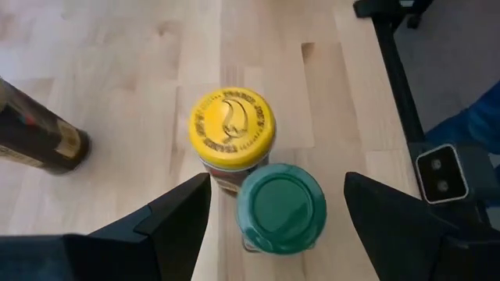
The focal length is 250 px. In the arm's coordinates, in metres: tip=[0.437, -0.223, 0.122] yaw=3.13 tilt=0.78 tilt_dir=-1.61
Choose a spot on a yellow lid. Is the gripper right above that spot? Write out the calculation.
Yellow lid: pixel (231, 121)
Going straight down, the gripper lands at: (272, 195)
Error right in the image ≈ -0.020 m
Error up in the image ≈ 0.040 m
Image right, in the arm's axes = (cos(yaw), sin(yaw)) = (cos(3.13), sin(3.13)) = (-1.000, 0.012)
Image up, in the arm's axes = (-sin(yaw), cos(yaw)) = (-0.012, -1.000)
Move = error right × image right + error up × image up = -0.020 × (-1.000, 0.012) + 0.040 × (-0.012, -1.000) = (0.020, -0.040) m
Target = tip + move = (0.437, -0.223) + (0.020, -0.040) = (0.457, -0.263) m
Distance to move = √(0.020² + (-0.040)²) = 0.045 m
Lined up (within 0.02 m)? 0.045 ≥ 0.02, so no
